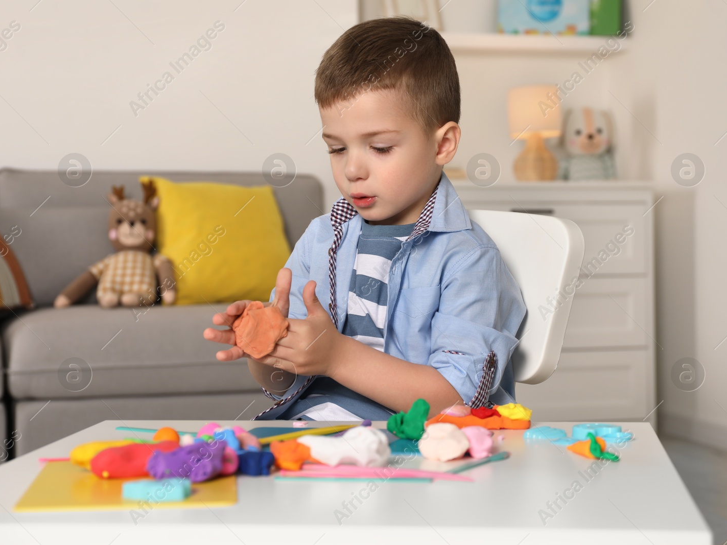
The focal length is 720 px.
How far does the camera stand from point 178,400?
1869 millimetres

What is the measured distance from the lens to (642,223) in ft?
7.83

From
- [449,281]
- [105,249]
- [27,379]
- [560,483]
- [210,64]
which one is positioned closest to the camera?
[560,483]

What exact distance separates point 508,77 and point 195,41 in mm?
1202

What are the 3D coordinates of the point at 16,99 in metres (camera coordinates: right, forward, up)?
(-1.19, 2.52, 0.59)

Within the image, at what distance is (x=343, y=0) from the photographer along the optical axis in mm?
2712

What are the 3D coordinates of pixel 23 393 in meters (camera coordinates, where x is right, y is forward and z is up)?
(-0.83, 1.79, -0.30)

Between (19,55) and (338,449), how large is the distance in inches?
99.0

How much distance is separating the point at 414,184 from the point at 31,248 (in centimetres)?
171

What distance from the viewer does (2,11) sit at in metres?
2.49

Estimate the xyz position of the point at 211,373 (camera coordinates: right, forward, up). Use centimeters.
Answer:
(-39, 186, -26)

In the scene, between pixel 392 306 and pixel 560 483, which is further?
pixel 392 306

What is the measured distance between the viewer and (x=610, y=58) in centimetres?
289

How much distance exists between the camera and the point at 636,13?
272 centimetres

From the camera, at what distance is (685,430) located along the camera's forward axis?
7.90 ft

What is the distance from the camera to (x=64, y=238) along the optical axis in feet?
7.32

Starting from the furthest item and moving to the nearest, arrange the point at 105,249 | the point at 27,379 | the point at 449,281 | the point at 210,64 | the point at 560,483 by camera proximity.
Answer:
the point at 210,64
the point at 105,249
the point at 27,379
the point at 449,281
the point at 560,483

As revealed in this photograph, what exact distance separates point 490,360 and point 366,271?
24cm

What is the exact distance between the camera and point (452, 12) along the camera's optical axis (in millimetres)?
2803

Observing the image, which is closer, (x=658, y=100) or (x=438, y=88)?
(x=438, y=88)

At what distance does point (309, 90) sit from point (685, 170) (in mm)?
1362

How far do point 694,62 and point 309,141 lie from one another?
1.35m

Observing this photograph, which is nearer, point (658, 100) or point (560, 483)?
point (560, 483)
